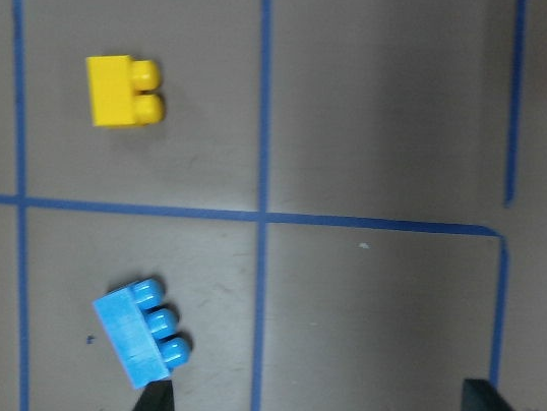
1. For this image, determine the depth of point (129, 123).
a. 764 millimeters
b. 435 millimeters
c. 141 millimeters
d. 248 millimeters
b
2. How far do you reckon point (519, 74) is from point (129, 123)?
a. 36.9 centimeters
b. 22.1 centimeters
a
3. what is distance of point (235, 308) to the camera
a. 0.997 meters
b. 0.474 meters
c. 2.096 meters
b
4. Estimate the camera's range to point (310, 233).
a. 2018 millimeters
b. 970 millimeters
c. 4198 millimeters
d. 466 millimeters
d
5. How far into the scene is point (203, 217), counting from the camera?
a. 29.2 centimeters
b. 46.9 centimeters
b
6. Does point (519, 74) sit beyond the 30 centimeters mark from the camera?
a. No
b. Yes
b
